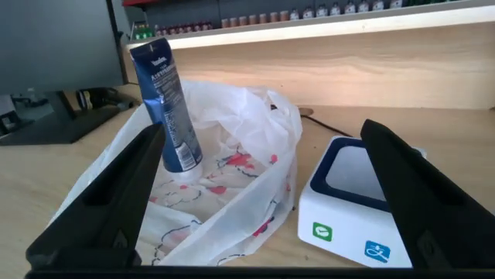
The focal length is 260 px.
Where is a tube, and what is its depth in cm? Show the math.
Location: (167, 108)
Endpoints: (147, 43), (186, 171)
Apparent span = sqrt((186 - 147)^2 + (171 - 43)^2) = 134 px
Real span ≈ 16.7 cm
Depth = focal length * real span / apparent span = 260 * 16.7 / 134 = 32.4 cm
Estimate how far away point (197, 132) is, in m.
0.436
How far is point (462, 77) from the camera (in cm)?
43.3
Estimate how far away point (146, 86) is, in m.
0.287
